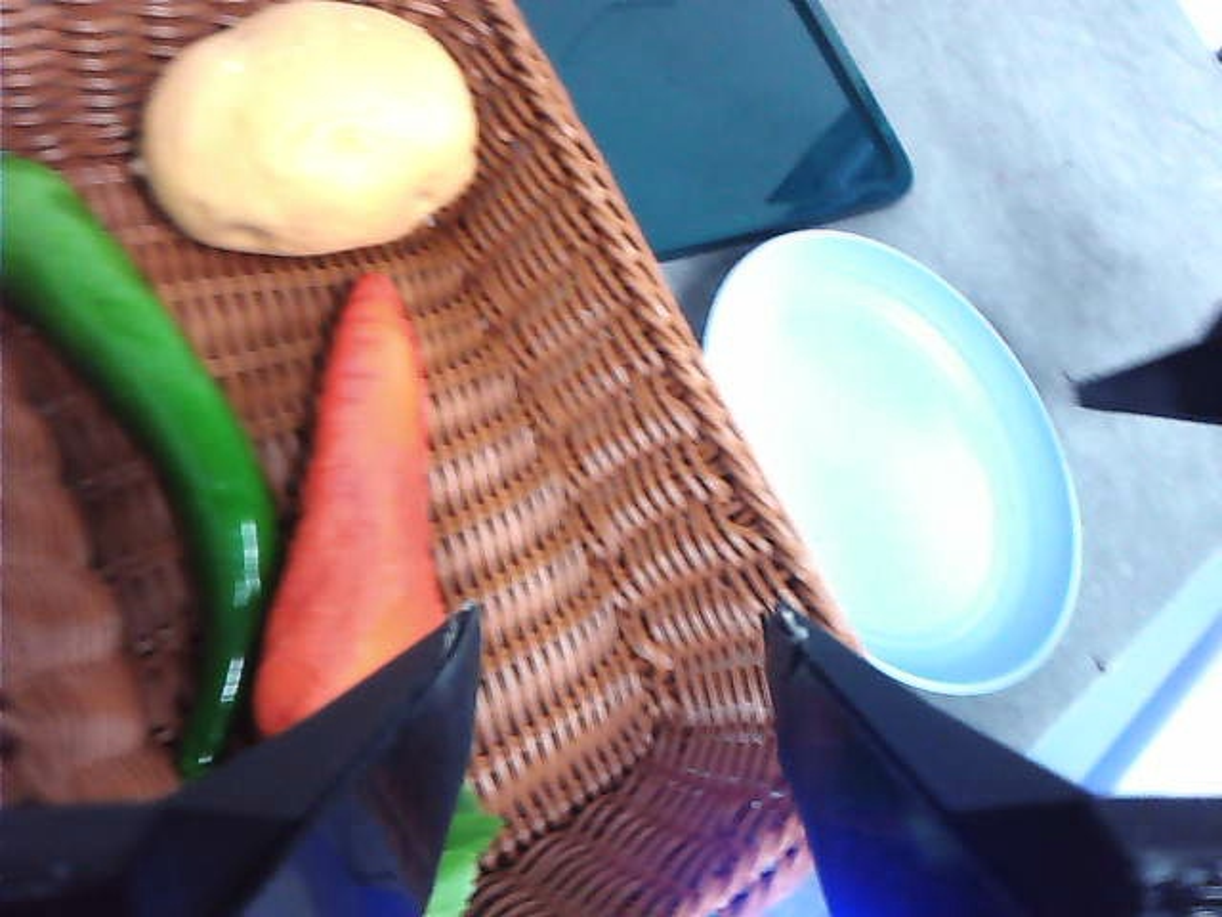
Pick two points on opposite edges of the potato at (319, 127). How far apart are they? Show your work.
True size ≈ 8.9 cm
Edge pixels: (142, 127), (478, 127)
Size in the image = 478 - 142 = 336 px
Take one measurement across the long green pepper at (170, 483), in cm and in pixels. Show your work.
True size ≈ 13.7 cm
Edge pixels: (54, 170), (247, 689)
Size in the image = √((247 - 54)² + (689 - 170)²) = 554 px
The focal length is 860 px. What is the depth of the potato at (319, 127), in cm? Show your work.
Depth = focal length × true size / size in the image = 860 × 8.9 / 336 = 22.8 cm
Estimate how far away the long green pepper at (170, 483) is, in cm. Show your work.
Depth = focal length × true size / size in the image = 860 × 13.7 / 554 = 21.3 cm
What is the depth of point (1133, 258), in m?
0.562
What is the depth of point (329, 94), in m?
0.224
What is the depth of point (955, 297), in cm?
42.0
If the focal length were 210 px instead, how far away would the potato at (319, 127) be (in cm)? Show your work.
Depth = focal length × true size / size in the image = 210 × 8.9 / 336 = 5.6 cm
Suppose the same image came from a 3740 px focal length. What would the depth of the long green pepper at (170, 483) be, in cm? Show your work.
Depth = focal length × true size / size in the image = 3740 × 13.7 / 554 = 92.5 cm
